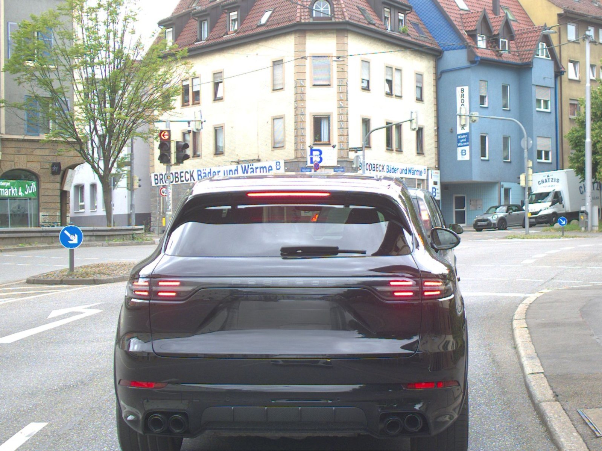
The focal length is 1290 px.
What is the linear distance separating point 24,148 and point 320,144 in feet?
60.2

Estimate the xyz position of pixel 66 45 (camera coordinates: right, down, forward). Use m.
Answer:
(-9.65, -7.35, 52.98)

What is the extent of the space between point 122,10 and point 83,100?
8263 millimetres

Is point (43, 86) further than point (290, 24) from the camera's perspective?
No

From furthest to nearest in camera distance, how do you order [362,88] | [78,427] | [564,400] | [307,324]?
[362,88], [564,400], [78,427], [307,324]

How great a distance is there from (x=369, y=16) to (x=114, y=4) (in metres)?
23.6

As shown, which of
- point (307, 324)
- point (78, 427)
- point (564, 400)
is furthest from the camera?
point (564, 400)

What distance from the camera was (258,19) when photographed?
74.4 metres

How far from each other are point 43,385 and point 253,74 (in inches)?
2552

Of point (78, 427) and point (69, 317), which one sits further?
point (69, 317)

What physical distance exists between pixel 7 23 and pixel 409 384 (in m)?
52.2

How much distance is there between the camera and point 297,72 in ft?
232

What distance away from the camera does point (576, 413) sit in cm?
856

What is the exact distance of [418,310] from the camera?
6.60m

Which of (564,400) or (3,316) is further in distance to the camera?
(3,316)

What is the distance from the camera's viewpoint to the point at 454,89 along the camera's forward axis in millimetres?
79634

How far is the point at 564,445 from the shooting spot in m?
7.96

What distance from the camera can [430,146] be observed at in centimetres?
7827

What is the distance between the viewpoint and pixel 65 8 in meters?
58.8

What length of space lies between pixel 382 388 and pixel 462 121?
242 feet

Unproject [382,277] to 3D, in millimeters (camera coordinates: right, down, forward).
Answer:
(415, 267, 6594)

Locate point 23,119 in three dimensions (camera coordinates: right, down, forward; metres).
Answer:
(-12.34, -4.70, 57.48)

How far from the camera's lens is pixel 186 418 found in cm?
659
